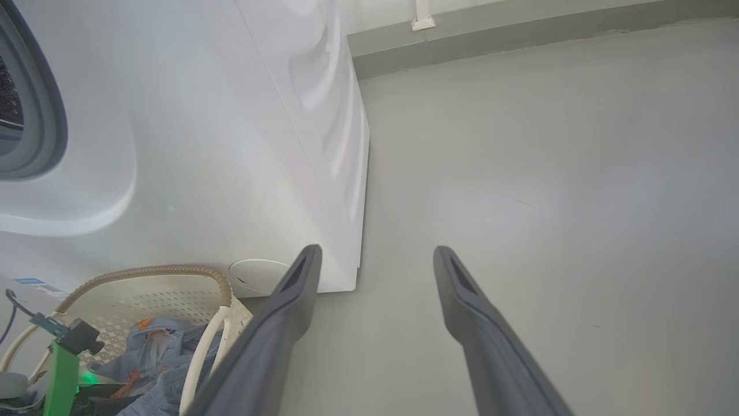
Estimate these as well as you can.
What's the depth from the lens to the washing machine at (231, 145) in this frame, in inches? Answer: 8.2 in
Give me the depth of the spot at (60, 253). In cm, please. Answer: 35.5 cm
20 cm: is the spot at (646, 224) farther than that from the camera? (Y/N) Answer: Y
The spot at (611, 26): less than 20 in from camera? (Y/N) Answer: N
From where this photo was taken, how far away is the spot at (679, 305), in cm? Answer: 31.0 cm
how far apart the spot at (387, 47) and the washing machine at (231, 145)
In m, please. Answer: 0.715 m
